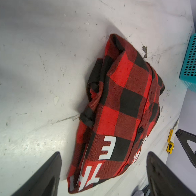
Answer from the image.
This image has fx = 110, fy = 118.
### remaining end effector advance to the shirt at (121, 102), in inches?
4 inches from the fingertips.

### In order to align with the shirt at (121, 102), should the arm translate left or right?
The answer is right.

